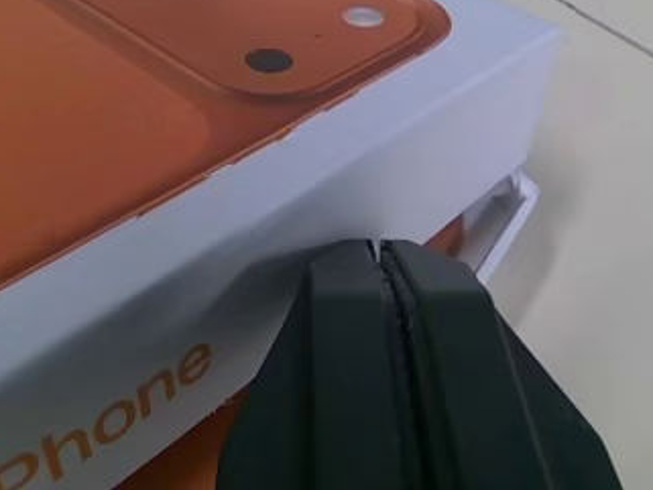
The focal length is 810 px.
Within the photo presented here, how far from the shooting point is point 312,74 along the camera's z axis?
112 mm

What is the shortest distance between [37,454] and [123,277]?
20mm

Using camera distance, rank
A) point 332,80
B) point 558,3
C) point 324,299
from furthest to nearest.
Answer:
point 558,3, point 332,80, point 324,299

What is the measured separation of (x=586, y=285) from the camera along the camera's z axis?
166mm

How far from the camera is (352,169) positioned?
0.100m

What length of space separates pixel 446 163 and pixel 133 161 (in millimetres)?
49

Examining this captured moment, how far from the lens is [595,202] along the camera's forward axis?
0.180m

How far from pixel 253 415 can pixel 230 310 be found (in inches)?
1.06

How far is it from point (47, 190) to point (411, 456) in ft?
0.169

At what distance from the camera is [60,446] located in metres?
0.085

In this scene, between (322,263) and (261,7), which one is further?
(261,7)

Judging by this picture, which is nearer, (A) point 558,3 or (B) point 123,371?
(B) point 123,371

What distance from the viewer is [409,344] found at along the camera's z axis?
74 millimetres

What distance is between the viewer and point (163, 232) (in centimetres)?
8.7

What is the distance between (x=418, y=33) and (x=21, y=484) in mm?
84

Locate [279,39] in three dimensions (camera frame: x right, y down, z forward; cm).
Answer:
(-0.7, -3.1, 11.8)

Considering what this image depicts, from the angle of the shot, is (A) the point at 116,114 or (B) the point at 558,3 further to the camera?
(B) the point at 558,3

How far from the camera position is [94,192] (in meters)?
0.090

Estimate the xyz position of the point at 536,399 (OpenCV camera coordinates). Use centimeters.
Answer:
(1.8, 1.3, 6.9)

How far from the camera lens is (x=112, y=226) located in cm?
8.7

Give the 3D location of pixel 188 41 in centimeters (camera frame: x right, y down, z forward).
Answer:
(-2.0, -3.0, 11.6)

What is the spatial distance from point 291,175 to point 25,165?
0.031 metres

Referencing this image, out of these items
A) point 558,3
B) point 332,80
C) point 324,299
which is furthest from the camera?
point 558,3
